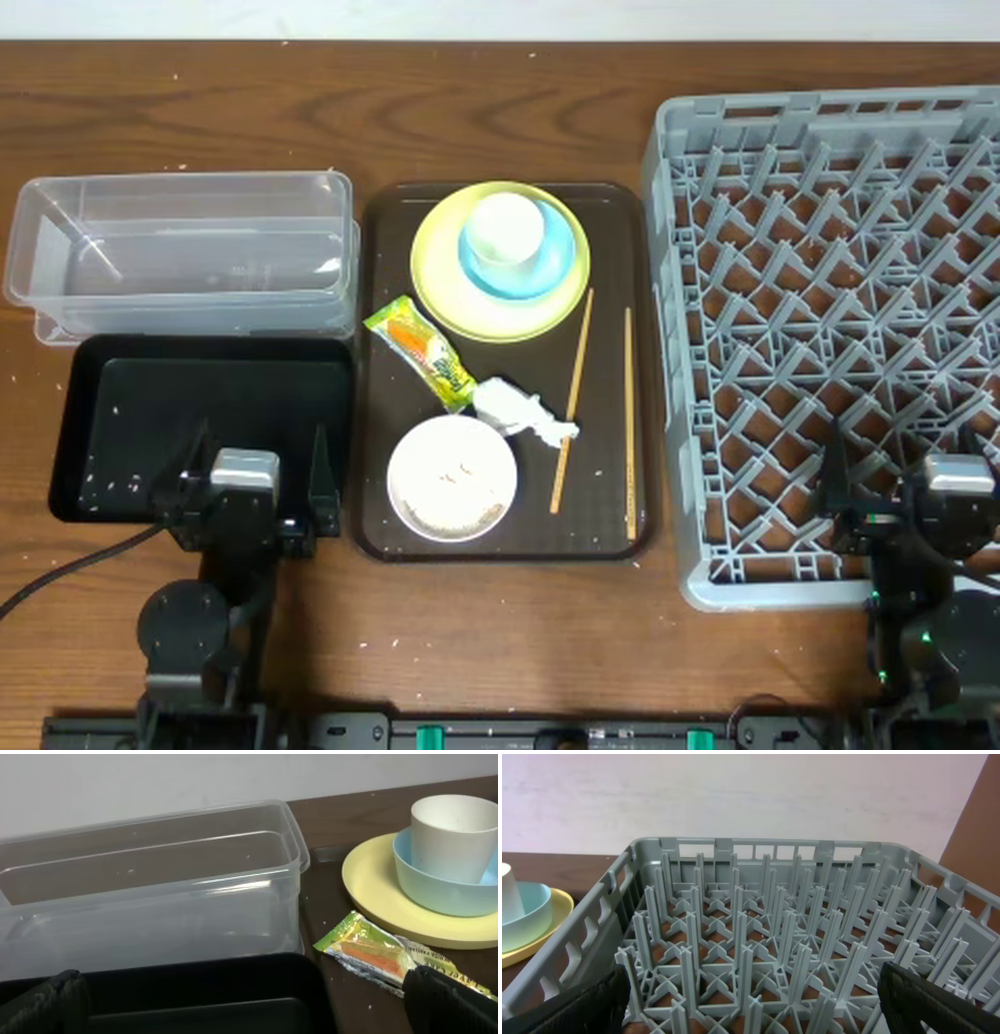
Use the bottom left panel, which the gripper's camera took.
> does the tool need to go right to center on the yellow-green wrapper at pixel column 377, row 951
Yep
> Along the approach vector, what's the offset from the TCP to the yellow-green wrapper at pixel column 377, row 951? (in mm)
I'd say 161 mm.
